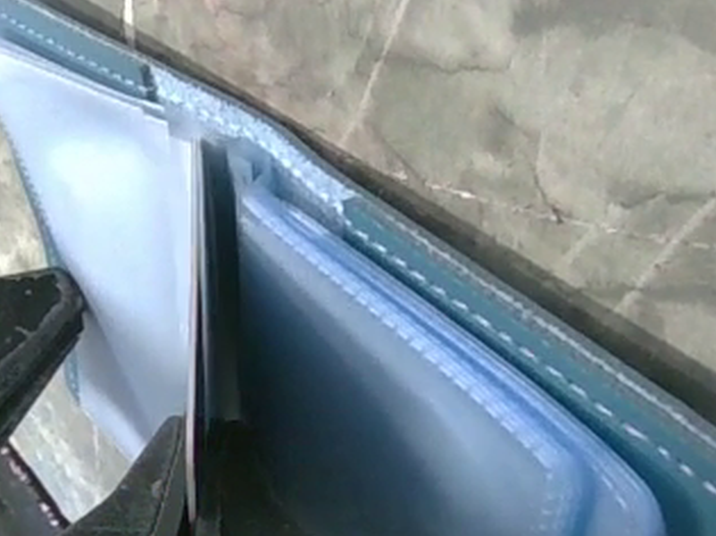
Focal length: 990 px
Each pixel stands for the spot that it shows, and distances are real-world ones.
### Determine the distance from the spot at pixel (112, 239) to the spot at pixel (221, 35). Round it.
0.05 m.

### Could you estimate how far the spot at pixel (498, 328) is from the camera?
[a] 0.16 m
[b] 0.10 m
[b]

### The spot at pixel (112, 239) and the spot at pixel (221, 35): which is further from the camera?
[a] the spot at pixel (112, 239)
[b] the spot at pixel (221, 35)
[a]

